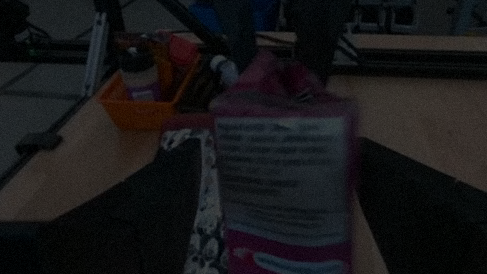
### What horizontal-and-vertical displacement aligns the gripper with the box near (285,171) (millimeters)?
2 mm to the right, 1 mm down

